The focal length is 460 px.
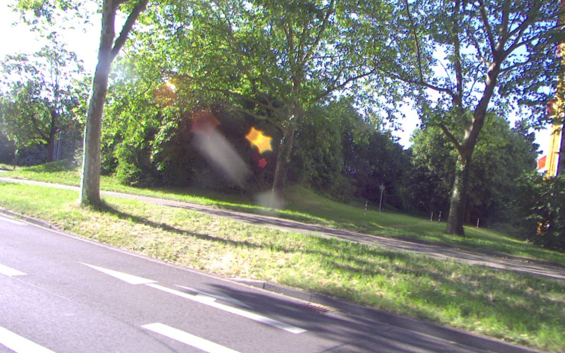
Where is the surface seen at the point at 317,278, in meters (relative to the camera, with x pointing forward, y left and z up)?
(8.47, -0.66, -1.83)

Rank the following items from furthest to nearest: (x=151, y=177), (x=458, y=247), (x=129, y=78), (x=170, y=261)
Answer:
(x=151, y=177)
(x=129, y=78)
(x=458, y=247)
(x=170, y=261)

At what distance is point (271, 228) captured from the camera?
585 inches

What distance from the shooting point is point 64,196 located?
19301mm

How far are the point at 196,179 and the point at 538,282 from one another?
2309cm

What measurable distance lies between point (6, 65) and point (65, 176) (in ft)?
55.9

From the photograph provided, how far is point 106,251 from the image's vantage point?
10.3 m

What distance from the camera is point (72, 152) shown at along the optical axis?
4059cm

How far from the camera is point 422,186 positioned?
1912 inches

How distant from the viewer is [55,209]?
50.8 ft

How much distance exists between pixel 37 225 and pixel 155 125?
647 inches

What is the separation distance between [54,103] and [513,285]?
147 ft

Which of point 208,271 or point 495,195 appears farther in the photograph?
point 495,195

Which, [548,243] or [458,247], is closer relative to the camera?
[458,247]

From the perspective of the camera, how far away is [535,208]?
17.3m

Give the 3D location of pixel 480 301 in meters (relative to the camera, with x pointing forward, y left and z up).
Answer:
(7.46, -3.38, -2.05)

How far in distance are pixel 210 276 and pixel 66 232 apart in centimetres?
568

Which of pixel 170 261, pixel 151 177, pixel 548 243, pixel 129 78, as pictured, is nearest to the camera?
pixel 170 261

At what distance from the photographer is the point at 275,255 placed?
1039 centimetres

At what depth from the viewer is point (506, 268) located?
11035 millimetres

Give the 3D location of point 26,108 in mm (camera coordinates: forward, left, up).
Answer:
(45109, 23355, 5931)

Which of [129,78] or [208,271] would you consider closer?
[208,271]

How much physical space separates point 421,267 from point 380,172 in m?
53.1
